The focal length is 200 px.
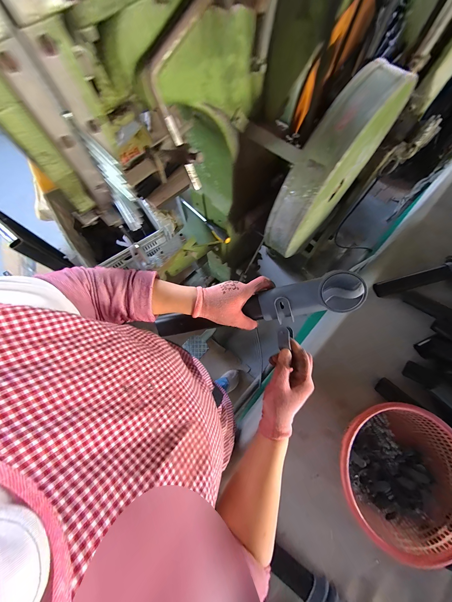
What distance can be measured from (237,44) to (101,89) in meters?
0.231

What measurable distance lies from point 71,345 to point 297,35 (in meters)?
0.534

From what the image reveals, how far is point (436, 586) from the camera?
487mm

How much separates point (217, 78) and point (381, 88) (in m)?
0.273

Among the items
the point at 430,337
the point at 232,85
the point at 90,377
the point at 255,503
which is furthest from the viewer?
the point at 430,337

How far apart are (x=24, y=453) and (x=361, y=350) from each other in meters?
0.763

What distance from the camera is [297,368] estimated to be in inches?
13.15

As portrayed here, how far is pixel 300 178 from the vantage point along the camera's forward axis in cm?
39.6

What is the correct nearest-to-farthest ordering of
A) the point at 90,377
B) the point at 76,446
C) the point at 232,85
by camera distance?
the point at 76,446, the point at 90,377, the point at 232,85

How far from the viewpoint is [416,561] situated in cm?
42.4

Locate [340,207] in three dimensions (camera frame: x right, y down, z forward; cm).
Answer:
(53.5, -43.7, 95.7)

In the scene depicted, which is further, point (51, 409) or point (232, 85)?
point (232, 85)

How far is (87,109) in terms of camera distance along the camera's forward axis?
0.166m

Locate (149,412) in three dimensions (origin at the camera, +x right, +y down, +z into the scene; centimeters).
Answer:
(-8.0, 11.6, 21.3)

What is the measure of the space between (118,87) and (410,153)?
784mm

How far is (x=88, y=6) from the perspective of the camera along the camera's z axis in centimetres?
13.1

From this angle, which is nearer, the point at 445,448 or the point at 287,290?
the point at 287,290

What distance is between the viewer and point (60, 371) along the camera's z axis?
0.183 meters

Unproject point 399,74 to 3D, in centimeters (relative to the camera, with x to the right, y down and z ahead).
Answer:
(29.3, -38.3, 34.6)

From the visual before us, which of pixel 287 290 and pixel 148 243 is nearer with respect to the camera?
pixel 287 290

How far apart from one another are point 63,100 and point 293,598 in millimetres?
942

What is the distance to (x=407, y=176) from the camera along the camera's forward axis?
1.651 meters

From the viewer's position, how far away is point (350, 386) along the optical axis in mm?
598
